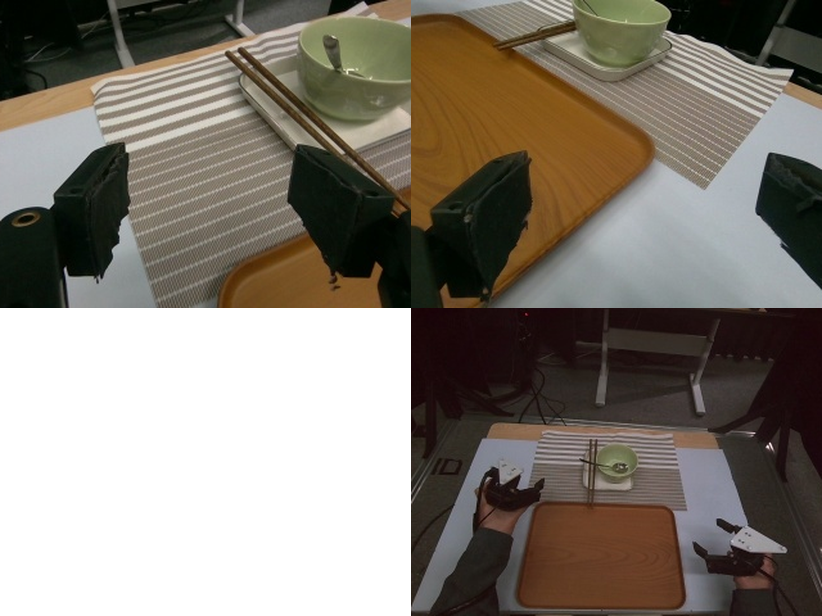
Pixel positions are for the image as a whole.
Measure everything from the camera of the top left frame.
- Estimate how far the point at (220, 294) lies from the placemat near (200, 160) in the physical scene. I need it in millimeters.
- Approx. 123 mm.
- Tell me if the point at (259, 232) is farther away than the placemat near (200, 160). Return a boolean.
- False
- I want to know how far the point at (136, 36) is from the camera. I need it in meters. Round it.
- Approx. 1.72 m.
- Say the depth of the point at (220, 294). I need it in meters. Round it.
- Approx. 0.17 m.
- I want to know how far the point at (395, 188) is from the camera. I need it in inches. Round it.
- Approx. 9 in.
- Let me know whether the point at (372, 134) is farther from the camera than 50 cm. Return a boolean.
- False
